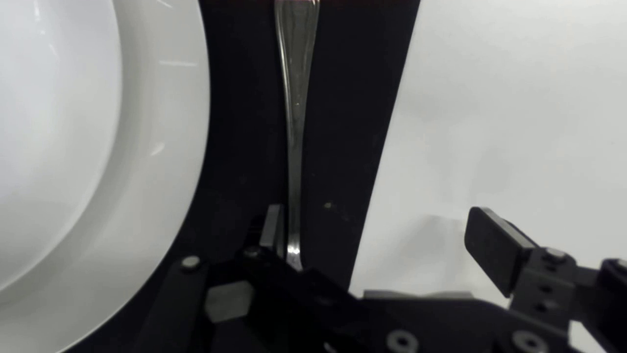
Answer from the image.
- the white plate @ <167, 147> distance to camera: 12cm
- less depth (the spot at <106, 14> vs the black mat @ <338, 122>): The spot at <106, 14>
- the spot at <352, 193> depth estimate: 16cm
